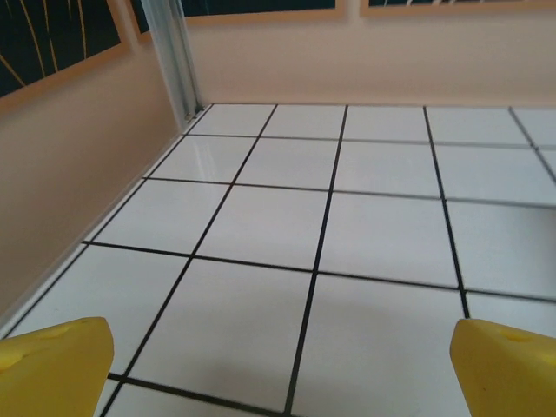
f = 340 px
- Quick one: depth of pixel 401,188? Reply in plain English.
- From where the picture was taken, pixel 401,188 is about 320 mm away.
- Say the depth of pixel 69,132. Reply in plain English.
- Relative to the camera, pixel 69,132 sits at a depth of 347 mm.
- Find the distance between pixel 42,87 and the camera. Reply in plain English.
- Looking through the camera, pixel 42,87 is about 321 mm away.
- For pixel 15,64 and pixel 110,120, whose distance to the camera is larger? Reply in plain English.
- Of the pair pixel 15,64 and pixel 110,120, the one farther out is pixel 110,120.
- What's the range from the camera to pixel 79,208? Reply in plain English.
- The range from the camera to pixel 79,208 is 344 mm.
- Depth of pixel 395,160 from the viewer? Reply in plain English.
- Relative to the camera, pixel 395,160 sits at a depth of 357 mm.
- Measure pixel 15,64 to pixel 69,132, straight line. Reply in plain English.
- distance from pixel 15,64 to pixel 69,132 is roughly 71 mm
